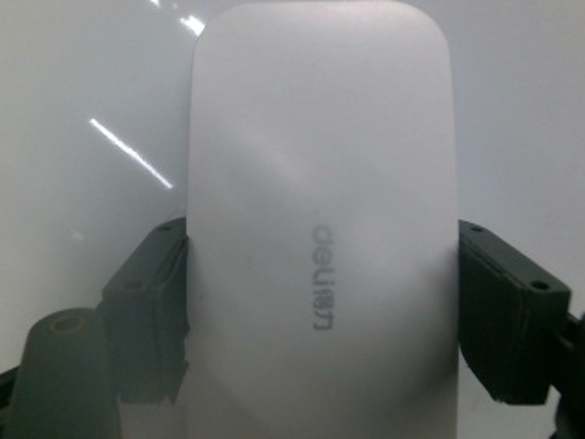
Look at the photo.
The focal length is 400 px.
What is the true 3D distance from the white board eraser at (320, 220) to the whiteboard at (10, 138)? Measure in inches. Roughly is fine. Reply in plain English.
In the real scene, the white board eraser at (320, 220) and the whiteboard at (10, 138) are separated by 4 inches, point to point.

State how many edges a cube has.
12 edges

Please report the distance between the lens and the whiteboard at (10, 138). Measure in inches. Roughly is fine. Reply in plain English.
The distance between the lens and the whiteboard at (10, 138) is 5 inches.

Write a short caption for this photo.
A robotic gripper holds a pale deli-branded block against a glossy white surface.

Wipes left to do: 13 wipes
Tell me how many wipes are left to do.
There are 13 wipes left to do.

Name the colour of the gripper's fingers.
Dark grey, nearly black

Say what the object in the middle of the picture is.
It is a smooth, pale block with rounded corners and a deli logo, probably a whiteboard eraser.

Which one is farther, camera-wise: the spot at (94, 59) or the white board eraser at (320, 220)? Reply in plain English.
Between the white board eraser at (320, 220) and the spot at (94, 59), the one that lies farther from the camera is the spot at (94, 59).

